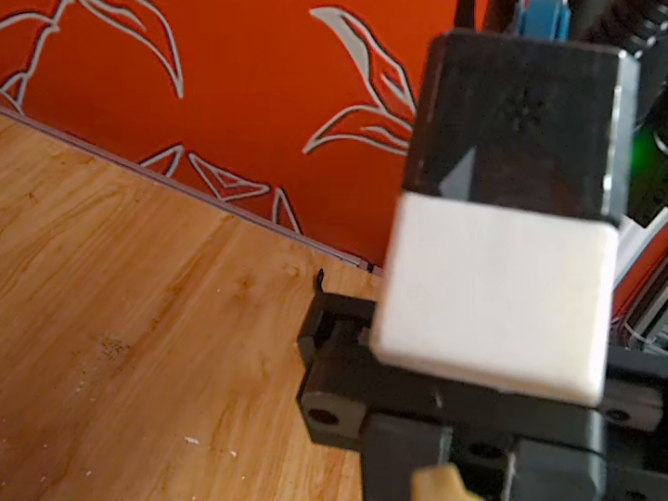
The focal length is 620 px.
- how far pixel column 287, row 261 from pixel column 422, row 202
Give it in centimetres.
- It's about 63.1 centimetres.
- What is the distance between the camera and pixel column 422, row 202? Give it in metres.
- 0.090 metres, roughly.
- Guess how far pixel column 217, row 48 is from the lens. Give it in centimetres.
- The depth is 75.9 centimetres.
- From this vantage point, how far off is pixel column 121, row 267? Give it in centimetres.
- I'd say 62.9 centimetres.
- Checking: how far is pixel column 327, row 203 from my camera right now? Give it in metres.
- 0.834 metres from the camera.
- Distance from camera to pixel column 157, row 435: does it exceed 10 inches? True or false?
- True
